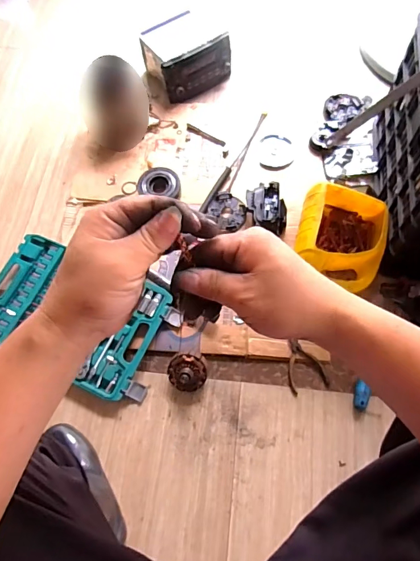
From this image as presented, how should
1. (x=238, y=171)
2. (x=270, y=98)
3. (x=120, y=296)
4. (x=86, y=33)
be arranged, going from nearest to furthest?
1. (x=120, y=296)
2. (x=238, y=171)
3. (x=270, y=98)
4. (x=86, y=33)

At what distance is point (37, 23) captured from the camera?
1375mm

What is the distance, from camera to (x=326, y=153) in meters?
1.037

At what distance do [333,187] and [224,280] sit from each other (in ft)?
2.243

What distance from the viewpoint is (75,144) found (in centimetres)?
110.4

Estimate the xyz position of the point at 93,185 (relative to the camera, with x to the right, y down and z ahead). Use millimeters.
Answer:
(-297, -241, 1019)

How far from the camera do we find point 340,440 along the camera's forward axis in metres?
0.777

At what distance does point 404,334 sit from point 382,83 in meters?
1.121

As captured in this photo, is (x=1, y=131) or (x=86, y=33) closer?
(x=1, y=131)

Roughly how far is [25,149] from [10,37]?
1.757 feet

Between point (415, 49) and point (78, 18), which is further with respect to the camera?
point (78, 18)

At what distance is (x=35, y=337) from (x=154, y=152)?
0.893m

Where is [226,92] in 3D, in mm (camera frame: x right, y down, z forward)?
(49, -548, 1167)

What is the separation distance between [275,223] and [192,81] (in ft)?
1.708

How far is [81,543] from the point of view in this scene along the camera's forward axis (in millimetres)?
362

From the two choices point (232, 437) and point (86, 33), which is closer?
point (232, 437)

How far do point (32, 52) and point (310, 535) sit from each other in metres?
1.470

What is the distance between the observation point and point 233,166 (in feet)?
3.368

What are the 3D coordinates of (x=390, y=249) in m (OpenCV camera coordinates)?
(0.379, -0.064, 0.840)

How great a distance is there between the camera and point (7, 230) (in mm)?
994

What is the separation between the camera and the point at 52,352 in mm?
273

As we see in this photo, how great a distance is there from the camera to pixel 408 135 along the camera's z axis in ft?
2.711

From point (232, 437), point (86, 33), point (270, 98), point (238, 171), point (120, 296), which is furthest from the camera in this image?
point (86, 33)
